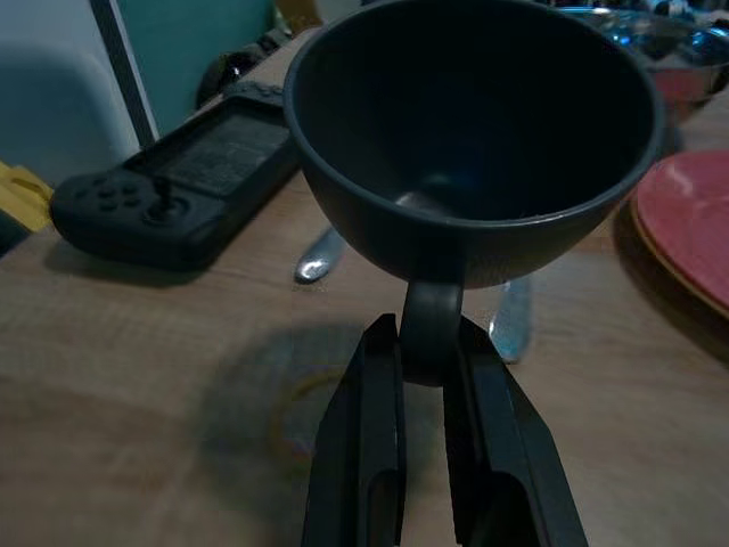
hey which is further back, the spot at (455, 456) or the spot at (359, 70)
spot at (359, 70)
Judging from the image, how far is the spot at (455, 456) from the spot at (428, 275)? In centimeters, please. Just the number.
3.4
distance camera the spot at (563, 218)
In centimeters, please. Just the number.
8.1
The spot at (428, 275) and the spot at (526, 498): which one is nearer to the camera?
spot at (526, 498)
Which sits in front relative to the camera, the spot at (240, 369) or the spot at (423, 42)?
spot at (423, 42)
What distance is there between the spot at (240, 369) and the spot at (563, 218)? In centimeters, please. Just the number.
13.4
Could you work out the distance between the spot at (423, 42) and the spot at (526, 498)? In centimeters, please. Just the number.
12.2
